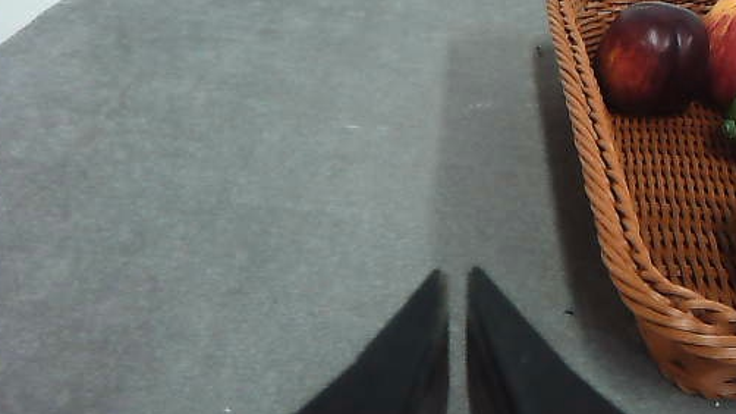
Q: After spinning the image half a turn, is the basket at 667,179 on the right-hand side?
A: No.
Q: To spot the basket at 667,179 near the beginning of an edge-to-edge sweep of the photo, should the sweep begin at the right or left edge?
A: Right.
